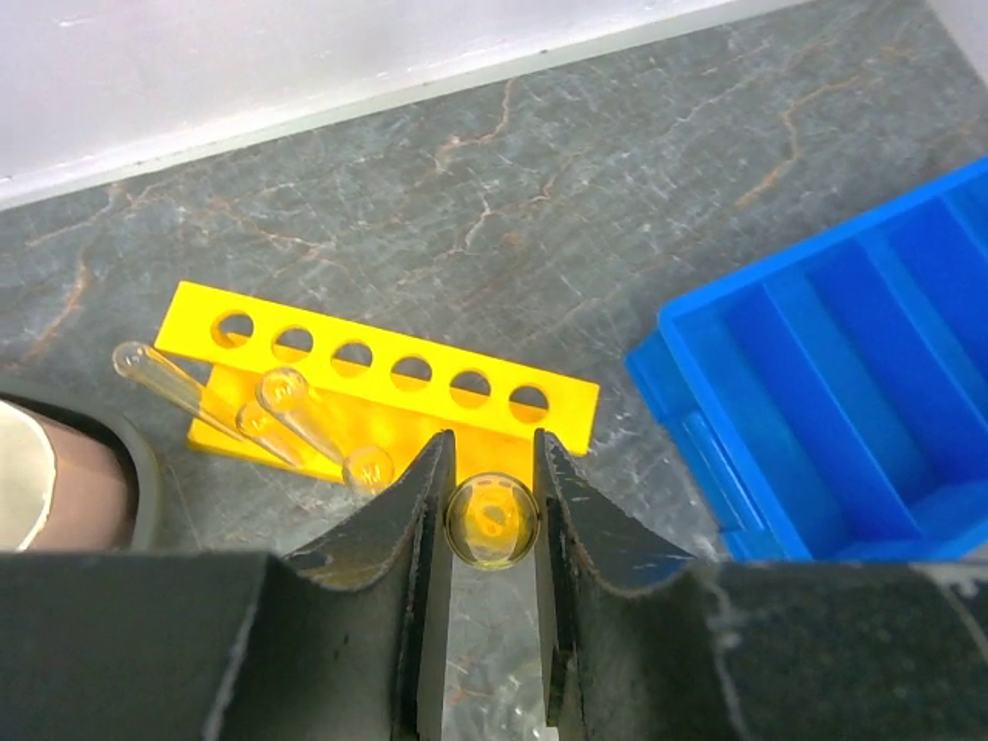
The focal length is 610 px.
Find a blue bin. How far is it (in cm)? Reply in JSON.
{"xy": [814, 382], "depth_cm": 38.3}
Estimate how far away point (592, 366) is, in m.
0.425
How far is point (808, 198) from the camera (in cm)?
48.8
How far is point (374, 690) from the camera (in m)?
0.063
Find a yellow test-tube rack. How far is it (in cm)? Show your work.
Location: (496, 420)
Opposite edges: (157, 339), (586, 450)
Apparent size = √((586 - 157)² + (450 - 339)²) = 443 px
Real size ≈ 22.7 cm
Depth = focal length · real size / apparent size = 610 · 22.7 / 443 = 31.3 cm
